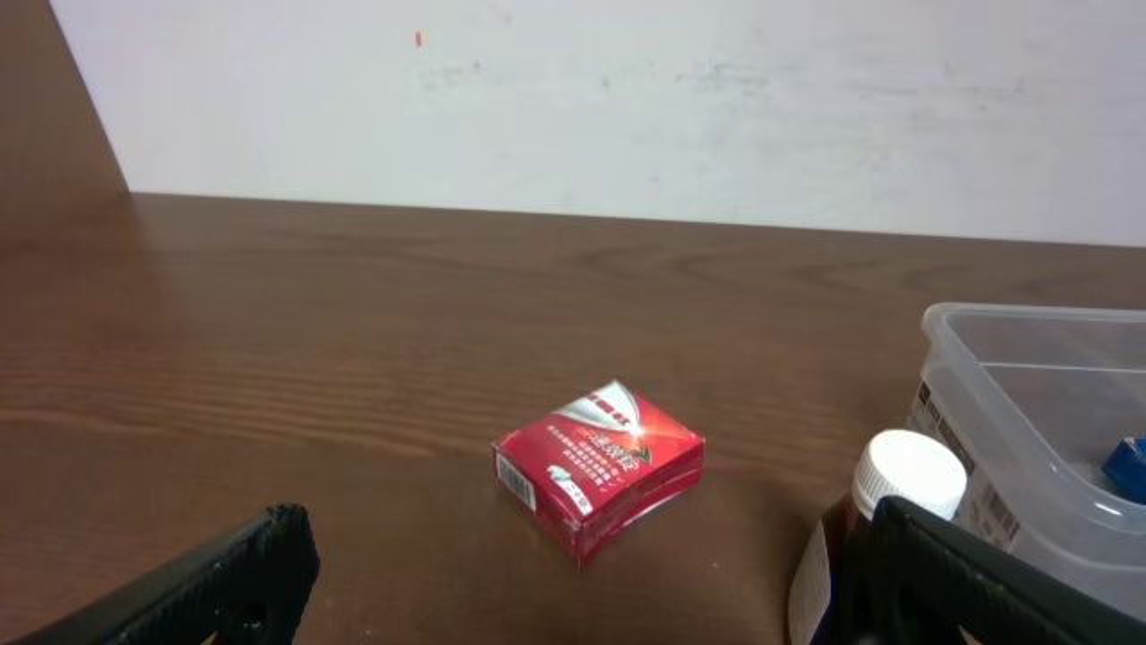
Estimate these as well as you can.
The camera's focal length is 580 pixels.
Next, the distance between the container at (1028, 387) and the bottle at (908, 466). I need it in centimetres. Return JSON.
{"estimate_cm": 18.4}
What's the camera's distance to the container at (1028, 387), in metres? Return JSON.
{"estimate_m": 0.307}
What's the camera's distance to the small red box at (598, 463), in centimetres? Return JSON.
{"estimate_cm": 28.0}
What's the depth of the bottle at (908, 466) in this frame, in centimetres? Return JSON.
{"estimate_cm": 18.3}
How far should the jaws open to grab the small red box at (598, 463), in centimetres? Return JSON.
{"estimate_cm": 8.5}
